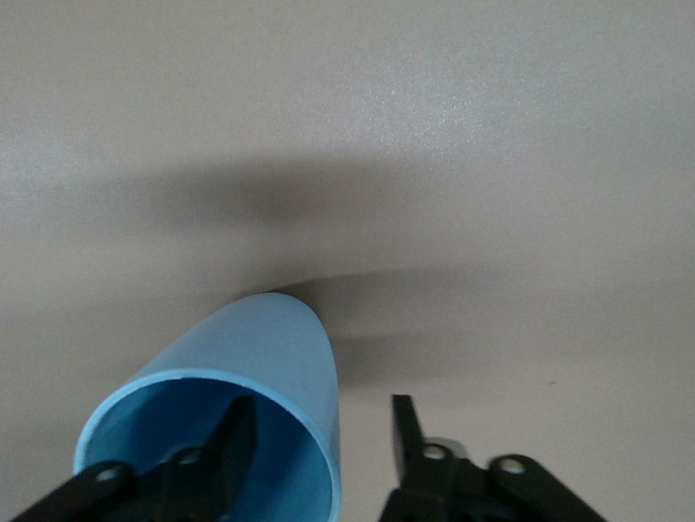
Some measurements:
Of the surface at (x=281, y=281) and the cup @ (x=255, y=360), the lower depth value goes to the cup @ (x=255, y=360).
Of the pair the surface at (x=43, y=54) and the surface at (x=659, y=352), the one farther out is the surface at (x=659, y=352).
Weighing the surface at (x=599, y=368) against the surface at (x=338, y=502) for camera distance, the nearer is the surface at (x=338, y=502).
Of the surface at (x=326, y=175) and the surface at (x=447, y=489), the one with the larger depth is the surface at (x=326, y=175).
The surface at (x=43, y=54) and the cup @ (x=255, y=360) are 179 mm apart.
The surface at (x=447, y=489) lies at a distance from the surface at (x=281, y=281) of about 139 mm.
